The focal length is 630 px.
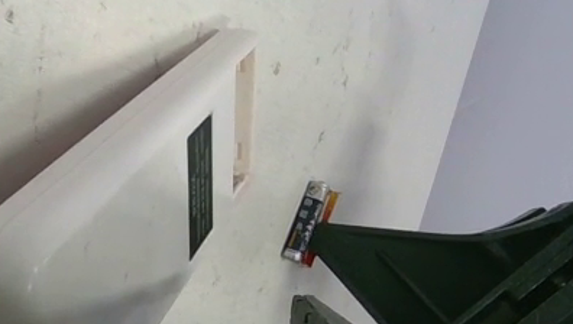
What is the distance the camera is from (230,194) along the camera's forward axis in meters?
0.200

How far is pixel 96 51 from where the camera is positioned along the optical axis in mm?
150

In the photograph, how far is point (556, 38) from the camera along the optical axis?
2.453ft

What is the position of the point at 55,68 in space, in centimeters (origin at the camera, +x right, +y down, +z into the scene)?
(-5.2, -2.2, 13.9)

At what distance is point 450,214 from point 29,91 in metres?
0.681

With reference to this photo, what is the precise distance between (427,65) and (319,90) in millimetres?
233

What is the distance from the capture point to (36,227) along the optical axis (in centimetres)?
9.9

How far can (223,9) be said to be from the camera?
0.204m

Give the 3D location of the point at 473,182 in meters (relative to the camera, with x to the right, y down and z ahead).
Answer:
(0.208, 0.026, 0.759)

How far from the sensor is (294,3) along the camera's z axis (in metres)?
0.254

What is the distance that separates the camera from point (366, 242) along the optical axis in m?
0.319

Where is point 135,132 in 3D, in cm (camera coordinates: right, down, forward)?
(-3.2, -0.6, 13.2)

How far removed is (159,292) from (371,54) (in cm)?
24.6

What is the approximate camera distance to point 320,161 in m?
0.334

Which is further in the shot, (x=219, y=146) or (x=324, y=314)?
(x=219, y=146)

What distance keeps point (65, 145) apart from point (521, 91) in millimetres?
682

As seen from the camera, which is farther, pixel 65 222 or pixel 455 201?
pixel 455 201

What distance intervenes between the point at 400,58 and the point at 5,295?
365mm

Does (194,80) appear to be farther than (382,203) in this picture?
No

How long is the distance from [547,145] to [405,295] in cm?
48.8

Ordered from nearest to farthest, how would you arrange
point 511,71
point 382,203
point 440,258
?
1. point 440,258
2. point 382,203
3. point 511,71

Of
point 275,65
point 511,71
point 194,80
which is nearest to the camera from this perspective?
point 194,80

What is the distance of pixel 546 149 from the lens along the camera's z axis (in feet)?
2.421
